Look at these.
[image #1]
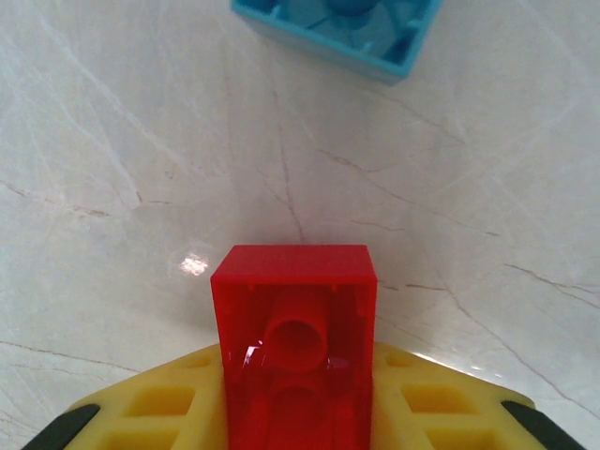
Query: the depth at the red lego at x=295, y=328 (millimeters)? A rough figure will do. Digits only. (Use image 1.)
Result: 74
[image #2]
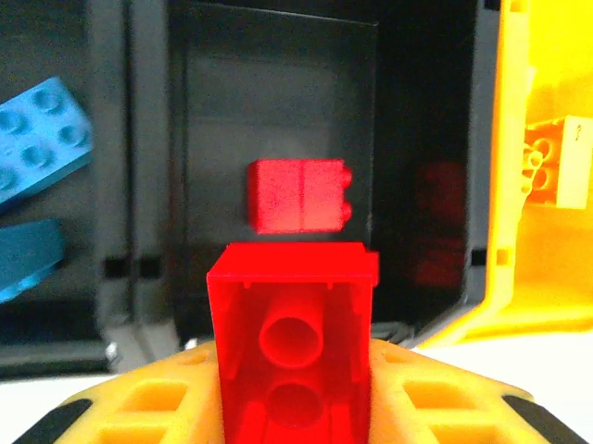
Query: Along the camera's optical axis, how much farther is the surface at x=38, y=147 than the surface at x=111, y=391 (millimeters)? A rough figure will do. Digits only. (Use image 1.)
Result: 29
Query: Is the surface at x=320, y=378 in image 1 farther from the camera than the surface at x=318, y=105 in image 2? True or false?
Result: false
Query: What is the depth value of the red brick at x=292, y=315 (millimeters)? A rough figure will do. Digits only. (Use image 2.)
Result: 70
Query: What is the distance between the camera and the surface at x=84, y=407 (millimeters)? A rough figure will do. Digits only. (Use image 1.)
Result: 62
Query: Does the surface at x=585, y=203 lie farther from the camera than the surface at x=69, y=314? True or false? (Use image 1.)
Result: false
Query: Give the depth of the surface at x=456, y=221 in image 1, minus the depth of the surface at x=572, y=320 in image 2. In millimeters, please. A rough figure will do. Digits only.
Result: -109
